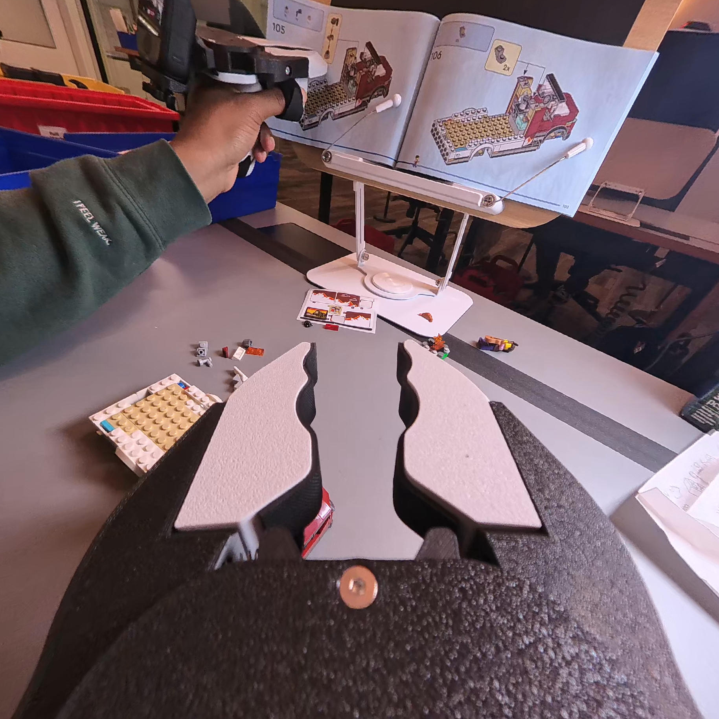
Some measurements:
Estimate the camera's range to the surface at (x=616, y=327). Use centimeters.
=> It's roughly 162.2 cm from the lens.
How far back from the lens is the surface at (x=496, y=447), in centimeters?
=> The surface at (x=496, y=447) sits about 7.8 cm away.
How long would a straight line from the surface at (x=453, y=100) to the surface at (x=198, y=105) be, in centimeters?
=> That's roughly 23.6 cm.
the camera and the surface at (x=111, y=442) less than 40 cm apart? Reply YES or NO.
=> YES
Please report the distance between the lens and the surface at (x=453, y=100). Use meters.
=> Estimated at 0.310 m.
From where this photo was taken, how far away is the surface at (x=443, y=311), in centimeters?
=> That's 45.2 cm.
